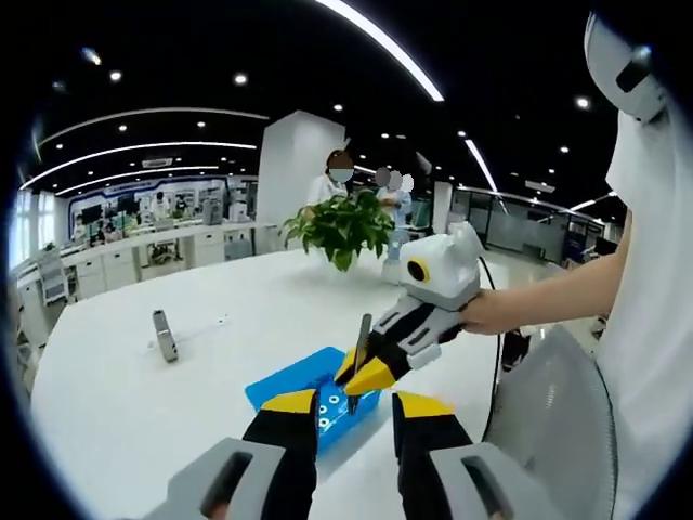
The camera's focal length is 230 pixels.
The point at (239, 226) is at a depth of 2.43 m.
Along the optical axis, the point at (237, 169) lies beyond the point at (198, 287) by 3.95 m.
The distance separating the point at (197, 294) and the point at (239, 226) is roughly 2.15 m.
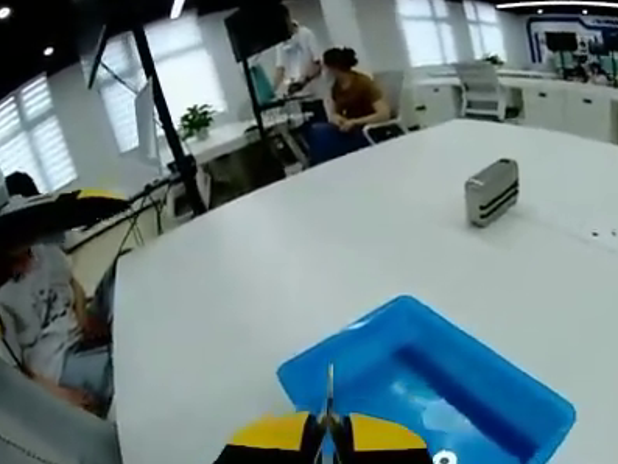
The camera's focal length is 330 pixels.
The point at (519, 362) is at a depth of 0.21 m.
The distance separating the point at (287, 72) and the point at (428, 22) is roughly 3.59 m.
